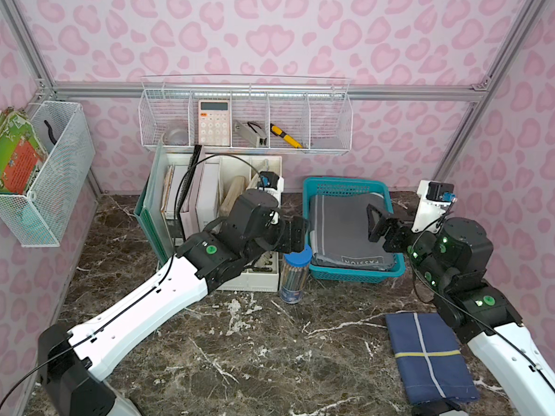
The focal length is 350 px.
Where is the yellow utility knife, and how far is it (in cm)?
(287, 137), 99.8 cm
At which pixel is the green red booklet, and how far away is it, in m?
(14, 150), 0.746 m
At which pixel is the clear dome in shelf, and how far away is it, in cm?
(179, 137), 99.9 cm
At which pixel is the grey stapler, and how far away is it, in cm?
(250, 130), 101.1 cm
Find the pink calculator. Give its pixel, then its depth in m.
(213, 115), 0.964 m
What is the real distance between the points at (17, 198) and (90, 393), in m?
0.465
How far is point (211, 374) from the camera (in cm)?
84.7
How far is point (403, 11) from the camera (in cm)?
84.1
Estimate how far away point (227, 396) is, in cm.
81.2
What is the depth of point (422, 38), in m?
0.886
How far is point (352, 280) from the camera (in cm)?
98.8
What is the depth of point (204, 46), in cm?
90.2
